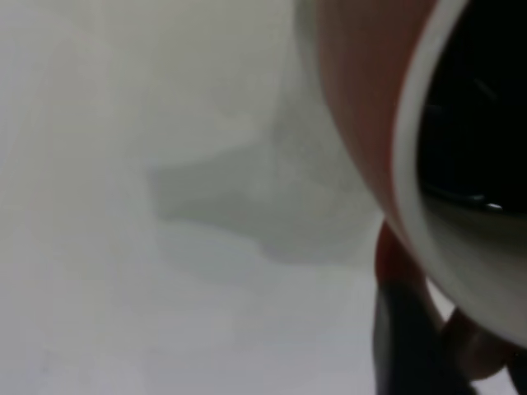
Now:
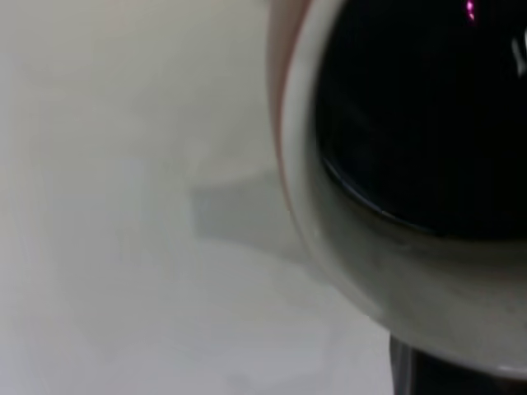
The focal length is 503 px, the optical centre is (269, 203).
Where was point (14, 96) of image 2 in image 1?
out of view
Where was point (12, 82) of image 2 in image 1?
out of view
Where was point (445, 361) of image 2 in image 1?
on the gripper
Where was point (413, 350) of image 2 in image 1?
on the gripper
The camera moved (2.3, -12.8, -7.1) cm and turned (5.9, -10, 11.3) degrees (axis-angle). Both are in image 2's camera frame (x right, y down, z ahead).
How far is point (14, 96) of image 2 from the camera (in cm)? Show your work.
Same point in image 1: out of view, so can't triangulate
Depth ≈ 18.0 cm
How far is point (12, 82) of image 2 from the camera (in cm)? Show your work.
Same point in image 1: out of view, so can't triangulate
Depth ≈ 17.8 cm
